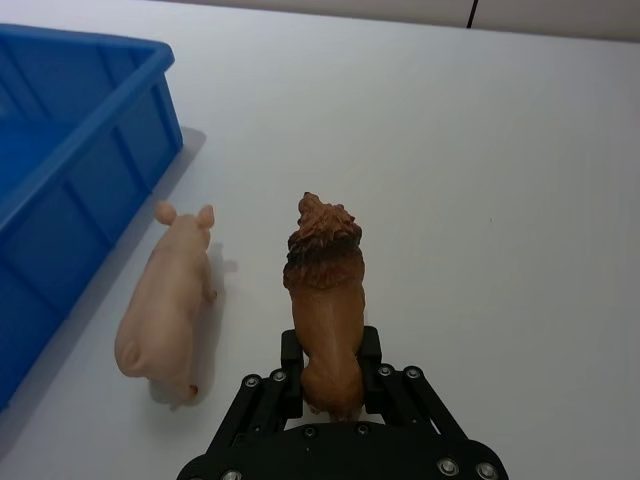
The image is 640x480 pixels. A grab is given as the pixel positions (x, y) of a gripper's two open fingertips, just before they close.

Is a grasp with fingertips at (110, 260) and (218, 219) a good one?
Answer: No

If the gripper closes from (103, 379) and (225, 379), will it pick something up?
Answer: Yes

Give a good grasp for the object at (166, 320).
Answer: [[127, 290], [247, 291]]

